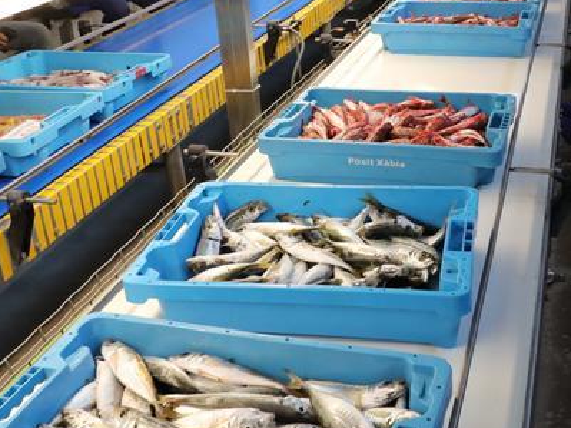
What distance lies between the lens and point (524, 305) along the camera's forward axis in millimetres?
1553

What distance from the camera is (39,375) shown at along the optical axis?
4.62 feet

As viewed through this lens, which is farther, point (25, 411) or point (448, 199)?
point (448, 199)

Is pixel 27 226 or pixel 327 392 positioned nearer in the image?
pixel 327 392

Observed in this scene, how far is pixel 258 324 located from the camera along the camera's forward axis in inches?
61.2

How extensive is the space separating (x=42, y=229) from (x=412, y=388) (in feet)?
5.37

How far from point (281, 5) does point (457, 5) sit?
1073mm

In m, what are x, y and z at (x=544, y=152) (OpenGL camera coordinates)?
(0.72, 0.17, -2.14)

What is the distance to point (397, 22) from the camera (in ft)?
10.2

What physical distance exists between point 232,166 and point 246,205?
40cm

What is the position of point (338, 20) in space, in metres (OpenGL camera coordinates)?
(0.35, 1.22, -4.98)

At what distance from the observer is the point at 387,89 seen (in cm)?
256

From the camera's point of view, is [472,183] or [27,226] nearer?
[472,183]

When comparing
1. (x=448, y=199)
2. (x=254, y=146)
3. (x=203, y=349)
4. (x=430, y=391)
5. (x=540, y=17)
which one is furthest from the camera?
(x=540, y=17)

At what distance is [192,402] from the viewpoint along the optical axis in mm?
1370

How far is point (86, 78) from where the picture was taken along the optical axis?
3.25 meters

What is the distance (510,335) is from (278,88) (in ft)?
10.6

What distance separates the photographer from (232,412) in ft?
4.37

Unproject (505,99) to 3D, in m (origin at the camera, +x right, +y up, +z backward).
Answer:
(0.64, 0.33, -2.25)

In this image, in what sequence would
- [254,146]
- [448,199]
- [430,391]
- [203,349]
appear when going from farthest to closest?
[254,146], [448,199], [203,349], [430,391]

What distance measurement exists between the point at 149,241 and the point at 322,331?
540mm

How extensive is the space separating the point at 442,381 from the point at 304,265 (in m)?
0.47

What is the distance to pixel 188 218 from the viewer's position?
69.5 inches
